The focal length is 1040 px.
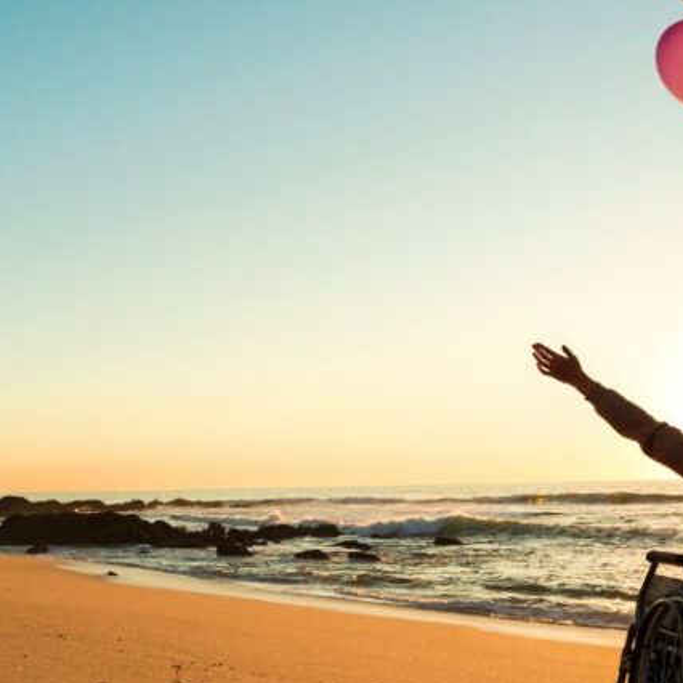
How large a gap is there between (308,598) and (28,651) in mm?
7876

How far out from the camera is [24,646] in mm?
6003

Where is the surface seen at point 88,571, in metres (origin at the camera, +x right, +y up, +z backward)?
(-4.05, -3.71, -16.20)

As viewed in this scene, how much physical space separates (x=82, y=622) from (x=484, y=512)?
1875 inches

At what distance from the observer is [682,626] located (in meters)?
3.76

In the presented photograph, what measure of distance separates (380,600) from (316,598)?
902mm

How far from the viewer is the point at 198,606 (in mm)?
10144

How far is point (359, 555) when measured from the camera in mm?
23318

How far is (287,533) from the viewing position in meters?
33.6

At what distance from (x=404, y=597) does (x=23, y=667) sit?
9.44 meters

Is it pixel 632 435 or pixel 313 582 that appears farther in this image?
pixel 313 582

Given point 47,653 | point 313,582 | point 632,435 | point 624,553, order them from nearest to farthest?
point 632,435, point 47,653, point 313,582, point 624,553

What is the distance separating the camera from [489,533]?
104 feet

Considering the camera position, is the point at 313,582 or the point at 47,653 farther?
the point at 313,582

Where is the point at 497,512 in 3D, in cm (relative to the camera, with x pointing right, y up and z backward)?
(790, -885, -5277)

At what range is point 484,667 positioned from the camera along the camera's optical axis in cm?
695

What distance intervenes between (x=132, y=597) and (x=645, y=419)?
808 centimetres

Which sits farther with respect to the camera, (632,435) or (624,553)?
(624,553)

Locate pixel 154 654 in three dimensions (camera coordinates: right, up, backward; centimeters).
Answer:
(-116, -195, -623)

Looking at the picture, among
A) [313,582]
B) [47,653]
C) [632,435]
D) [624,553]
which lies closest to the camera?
[632,435]

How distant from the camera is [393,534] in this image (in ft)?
116

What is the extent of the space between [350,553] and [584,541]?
22.1ft

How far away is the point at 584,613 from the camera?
40.0 feet
